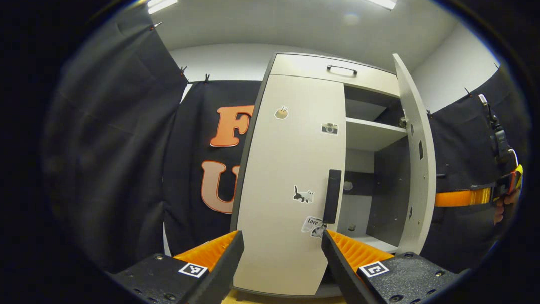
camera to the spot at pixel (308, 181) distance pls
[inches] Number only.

15

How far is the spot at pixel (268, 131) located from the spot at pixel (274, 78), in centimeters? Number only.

22

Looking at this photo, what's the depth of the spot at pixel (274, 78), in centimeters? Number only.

49

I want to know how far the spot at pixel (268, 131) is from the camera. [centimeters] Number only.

43

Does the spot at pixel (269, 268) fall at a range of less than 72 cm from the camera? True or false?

True

